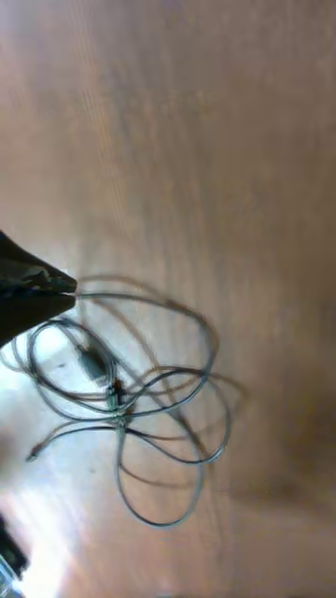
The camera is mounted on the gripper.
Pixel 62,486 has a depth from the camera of 37.6 centimetres.
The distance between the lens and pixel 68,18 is 16.5 centimetres.
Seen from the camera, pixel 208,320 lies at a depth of 23.7 centimetres.
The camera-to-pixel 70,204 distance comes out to 21.2 centimetres.
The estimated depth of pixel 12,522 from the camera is 44.1 centimetres.
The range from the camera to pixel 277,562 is 38.0 centimetres.
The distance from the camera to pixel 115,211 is 20.9 centimetres.
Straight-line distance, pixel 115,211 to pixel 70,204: 3.3 centimetres.
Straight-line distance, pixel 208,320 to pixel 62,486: 30.5 centimetres.
